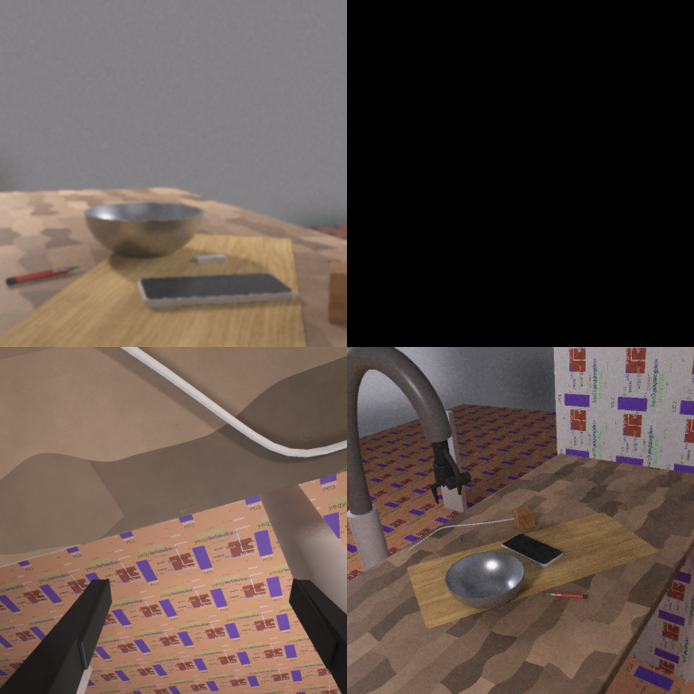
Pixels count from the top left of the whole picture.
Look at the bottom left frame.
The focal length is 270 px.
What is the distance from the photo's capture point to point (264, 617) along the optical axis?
62.02 inches

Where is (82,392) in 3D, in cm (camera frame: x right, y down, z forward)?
(-4.2, -5.9, 12.5)

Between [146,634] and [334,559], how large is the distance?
5.274ft

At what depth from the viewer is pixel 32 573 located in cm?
152.5

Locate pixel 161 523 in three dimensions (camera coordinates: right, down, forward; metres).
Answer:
(-0.056, 0.016, 1.272)

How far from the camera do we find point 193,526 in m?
1.27

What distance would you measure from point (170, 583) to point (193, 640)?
544 mm

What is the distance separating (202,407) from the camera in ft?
0.41

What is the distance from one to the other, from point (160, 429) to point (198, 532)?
1162 millimetres

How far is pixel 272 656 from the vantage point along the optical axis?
1777mm

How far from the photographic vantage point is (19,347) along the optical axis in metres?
0.12

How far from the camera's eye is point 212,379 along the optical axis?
0.384ft

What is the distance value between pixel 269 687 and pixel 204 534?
1.52 meters

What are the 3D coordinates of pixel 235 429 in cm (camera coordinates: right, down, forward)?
(3.0, -4.4, 12.8)

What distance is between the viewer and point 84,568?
4.826ft

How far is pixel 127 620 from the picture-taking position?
1.69 meters

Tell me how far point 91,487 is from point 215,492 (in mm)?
70

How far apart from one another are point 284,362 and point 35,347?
0.352 feet
